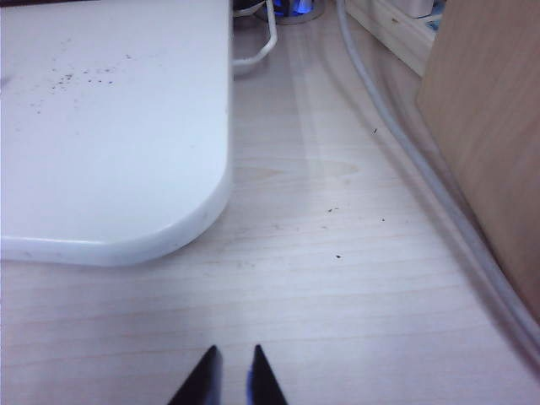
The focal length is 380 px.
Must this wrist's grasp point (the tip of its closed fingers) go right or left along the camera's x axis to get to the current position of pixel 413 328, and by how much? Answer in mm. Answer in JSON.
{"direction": "right", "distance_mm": 78}

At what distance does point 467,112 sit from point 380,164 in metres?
0.062

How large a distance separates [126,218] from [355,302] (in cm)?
12.1

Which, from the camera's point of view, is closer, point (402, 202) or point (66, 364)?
point (66, 364)

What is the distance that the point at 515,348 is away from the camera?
186 millimetres

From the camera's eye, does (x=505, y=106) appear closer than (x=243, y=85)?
Yes

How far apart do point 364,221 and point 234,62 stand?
0.555 feet

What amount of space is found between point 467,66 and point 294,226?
14.1 centimetres

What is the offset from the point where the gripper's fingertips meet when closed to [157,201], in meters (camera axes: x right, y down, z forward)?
(-0.044, -0.037, 0.078)

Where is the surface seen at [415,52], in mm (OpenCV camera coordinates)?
(117, -123, 320)

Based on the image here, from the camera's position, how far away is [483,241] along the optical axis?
22.3 centimetres

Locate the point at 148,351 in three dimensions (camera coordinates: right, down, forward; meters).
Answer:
(-0.061, 0.073, 0.188)

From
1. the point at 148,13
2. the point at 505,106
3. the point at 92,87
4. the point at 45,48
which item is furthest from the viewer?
the point at 148,13

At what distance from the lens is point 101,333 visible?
0.194m

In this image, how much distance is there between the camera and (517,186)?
192mm

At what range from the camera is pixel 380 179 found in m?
0.258

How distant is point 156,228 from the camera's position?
0.165 meters

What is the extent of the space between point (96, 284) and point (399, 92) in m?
0.264

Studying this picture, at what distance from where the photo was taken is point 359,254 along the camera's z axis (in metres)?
0.221

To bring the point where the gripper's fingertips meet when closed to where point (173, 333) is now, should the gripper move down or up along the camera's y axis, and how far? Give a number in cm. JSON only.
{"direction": "down", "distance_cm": 2.9}

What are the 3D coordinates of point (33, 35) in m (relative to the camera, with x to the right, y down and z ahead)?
(-0.172, -0.117, 0.272)

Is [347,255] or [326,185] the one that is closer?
[347,255]

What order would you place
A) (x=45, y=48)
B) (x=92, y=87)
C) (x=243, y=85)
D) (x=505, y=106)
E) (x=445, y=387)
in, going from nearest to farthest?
(x=445, y=387) → (x=505, y=106) → (x=92, y=87) → (x=45, y=48) → (x=243, y=85)

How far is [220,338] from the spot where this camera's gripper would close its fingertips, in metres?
0.102

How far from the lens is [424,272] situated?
21.3 centimetres

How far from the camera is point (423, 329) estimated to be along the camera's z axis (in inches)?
7.58

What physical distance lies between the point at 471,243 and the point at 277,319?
0.365 ft
